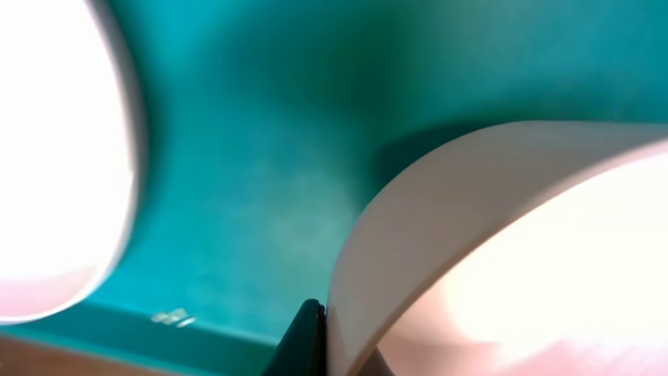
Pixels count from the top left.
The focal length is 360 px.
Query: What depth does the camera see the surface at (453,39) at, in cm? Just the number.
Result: 10.9
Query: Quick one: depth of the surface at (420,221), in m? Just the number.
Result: 0.075
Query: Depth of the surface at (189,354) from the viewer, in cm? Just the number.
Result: 16.4
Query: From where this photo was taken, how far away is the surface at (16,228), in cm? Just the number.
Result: 15.2
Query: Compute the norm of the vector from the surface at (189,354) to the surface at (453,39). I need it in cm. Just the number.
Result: 16.7
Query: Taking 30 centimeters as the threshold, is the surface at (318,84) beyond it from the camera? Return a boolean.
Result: false
